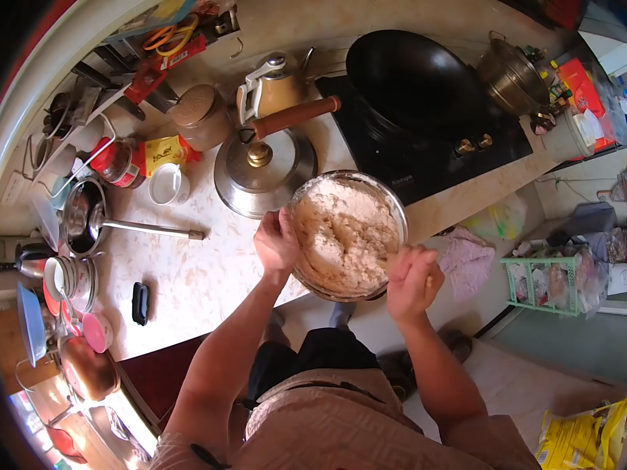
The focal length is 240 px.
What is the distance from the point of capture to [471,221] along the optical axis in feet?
3.694

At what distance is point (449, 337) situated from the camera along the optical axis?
3.401 ft

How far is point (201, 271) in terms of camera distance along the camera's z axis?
0.519m

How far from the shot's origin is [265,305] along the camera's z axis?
35.3 cm

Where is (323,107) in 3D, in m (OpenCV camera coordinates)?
(0.011, -0.212, 0.362)

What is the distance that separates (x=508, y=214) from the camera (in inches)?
33.80

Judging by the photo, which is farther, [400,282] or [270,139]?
[270,139]

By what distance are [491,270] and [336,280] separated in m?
1.162

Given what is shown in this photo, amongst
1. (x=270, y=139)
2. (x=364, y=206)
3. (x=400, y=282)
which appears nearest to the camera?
(x=400, y=282)

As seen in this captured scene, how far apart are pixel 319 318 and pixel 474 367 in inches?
33.77

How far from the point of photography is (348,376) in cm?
42.5

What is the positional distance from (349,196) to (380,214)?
3.07 inches

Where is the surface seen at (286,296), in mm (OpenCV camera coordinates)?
(-61, 133, 515)

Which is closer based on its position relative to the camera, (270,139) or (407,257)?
(407,257)

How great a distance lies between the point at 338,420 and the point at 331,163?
50.7 centimetres

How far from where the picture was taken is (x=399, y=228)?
460mm

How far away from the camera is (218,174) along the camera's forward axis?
19.45 inches

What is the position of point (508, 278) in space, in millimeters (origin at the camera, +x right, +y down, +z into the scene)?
(1092, 255, 1015)

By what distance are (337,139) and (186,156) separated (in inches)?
15.08

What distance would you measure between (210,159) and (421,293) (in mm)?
535

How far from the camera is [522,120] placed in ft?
1.679

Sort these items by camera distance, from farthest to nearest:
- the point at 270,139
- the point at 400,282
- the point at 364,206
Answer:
the point at 270,139 > the point at 364,206 > the point at 400,282
